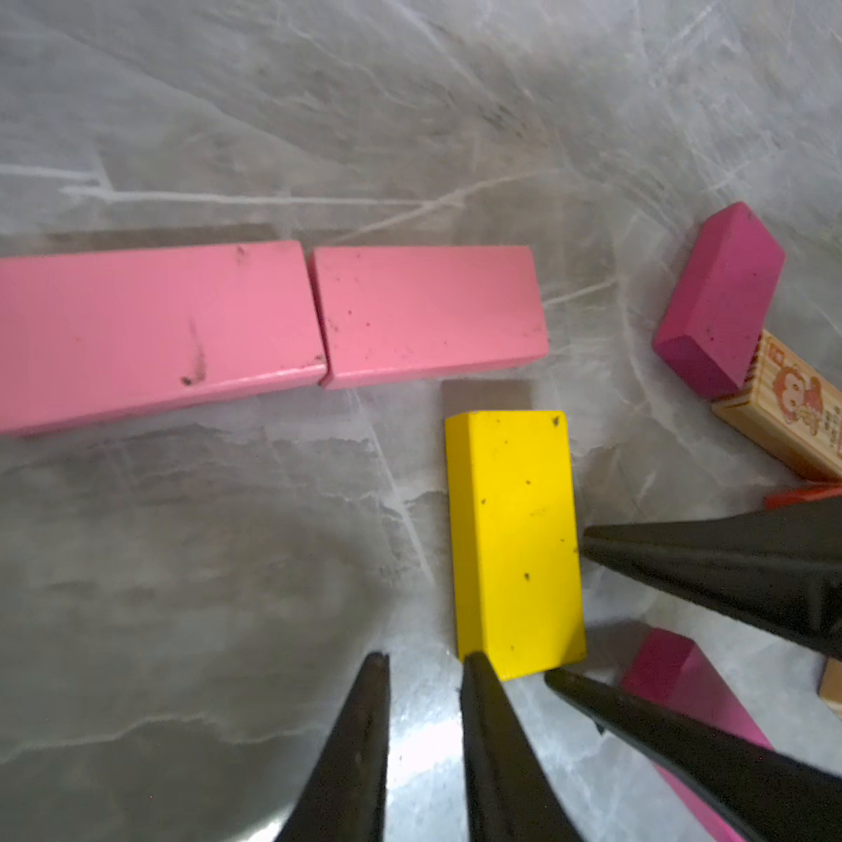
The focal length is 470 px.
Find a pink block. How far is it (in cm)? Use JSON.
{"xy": [106, 335], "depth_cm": 8.8}
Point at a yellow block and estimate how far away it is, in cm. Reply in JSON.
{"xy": [508, 454], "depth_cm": 11.9}
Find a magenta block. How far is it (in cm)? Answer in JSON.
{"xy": [704, 343], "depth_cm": 15.3}
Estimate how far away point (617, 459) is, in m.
0.152
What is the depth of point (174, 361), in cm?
9.2
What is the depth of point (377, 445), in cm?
12.2
